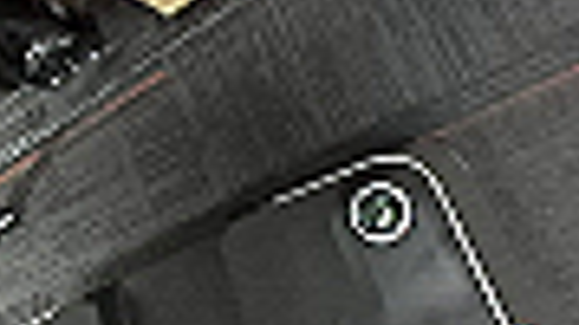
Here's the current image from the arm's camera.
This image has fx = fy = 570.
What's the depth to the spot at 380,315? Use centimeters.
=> 53.3 cm.
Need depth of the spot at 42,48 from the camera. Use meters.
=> 0.719 m.
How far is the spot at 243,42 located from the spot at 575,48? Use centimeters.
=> 46.0 cm.
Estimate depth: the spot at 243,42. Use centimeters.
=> 94.1 cm.
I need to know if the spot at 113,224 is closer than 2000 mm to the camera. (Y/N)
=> Y.
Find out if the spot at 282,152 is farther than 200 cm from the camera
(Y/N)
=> N.
